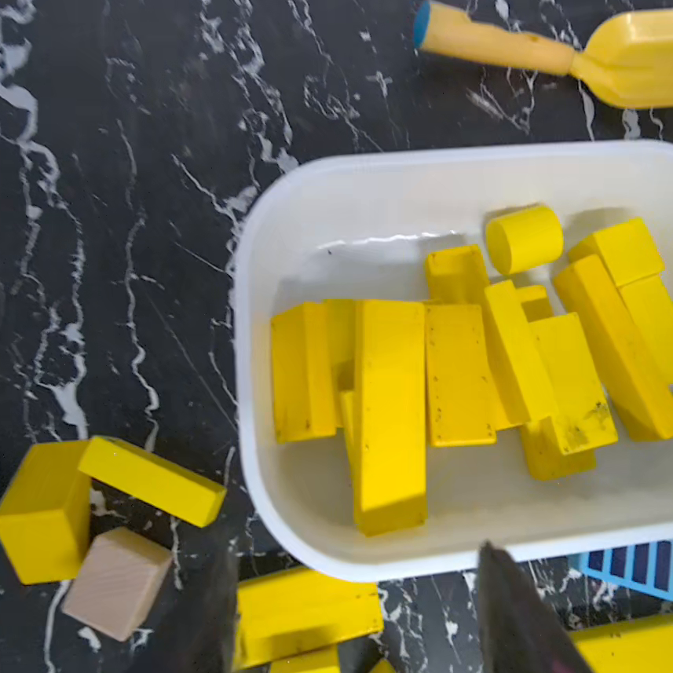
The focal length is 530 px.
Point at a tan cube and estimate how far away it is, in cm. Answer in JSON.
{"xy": [113, 592], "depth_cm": 21.6}
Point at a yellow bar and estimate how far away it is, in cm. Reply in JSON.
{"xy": [663, 660], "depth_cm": 23.9}
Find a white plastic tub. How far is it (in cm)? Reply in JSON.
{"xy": [343, 228], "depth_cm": 27.4}
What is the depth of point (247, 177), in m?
0.302
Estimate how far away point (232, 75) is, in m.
0.319
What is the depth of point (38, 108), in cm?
30.3
